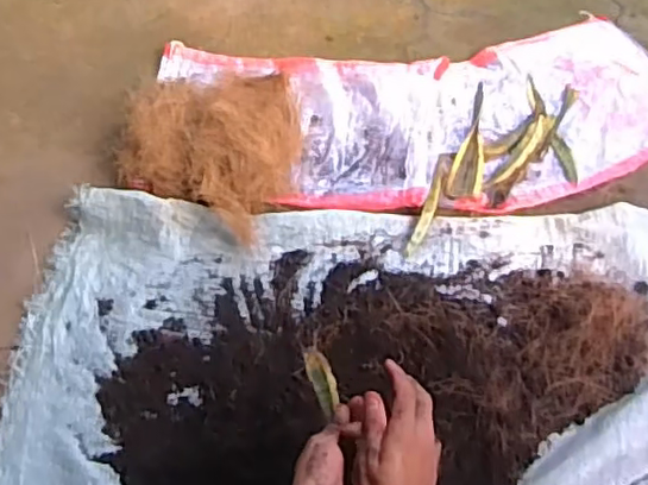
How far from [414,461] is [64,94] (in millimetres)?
841

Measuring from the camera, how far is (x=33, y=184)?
40.23 inches

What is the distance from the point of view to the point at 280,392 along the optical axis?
0.803m

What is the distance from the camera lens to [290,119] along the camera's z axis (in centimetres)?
106.6

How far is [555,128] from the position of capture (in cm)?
107.4

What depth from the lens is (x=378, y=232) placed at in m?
0.949

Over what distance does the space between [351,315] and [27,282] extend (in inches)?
16.15

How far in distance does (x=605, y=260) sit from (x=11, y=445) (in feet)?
2.420

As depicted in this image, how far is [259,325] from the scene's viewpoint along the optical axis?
869mm

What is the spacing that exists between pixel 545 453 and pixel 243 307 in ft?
1.254

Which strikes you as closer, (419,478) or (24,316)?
(419,478)

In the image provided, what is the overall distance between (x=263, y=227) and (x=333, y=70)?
1.072 ft

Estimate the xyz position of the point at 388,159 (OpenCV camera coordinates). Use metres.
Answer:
(0.089, -0.114, 1.038)

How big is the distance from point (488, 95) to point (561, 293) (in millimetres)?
375

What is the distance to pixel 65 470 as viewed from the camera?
76.3 cm

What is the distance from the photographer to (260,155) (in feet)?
3.175

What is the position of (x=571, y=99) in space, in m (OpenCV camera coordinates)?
(0.364, -0.209, 1.107)

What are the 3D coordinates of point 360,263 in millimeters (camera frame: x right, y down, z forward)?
(46, 28, 926)

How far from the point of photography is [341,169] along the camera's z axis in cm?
103.5
